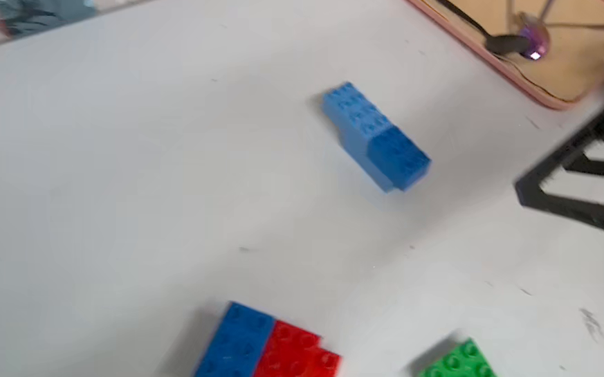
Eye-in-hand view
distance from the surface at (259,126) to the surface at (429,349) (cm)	24
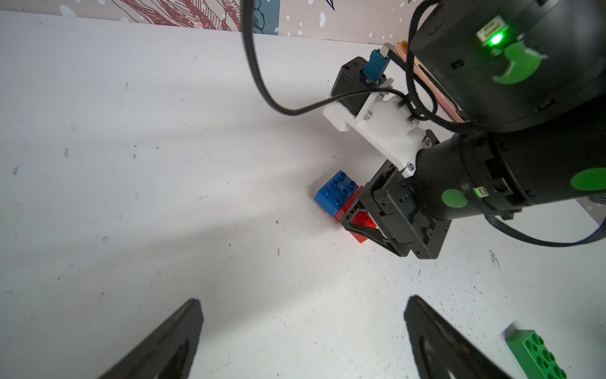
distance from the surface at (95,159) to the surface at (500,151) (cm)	37
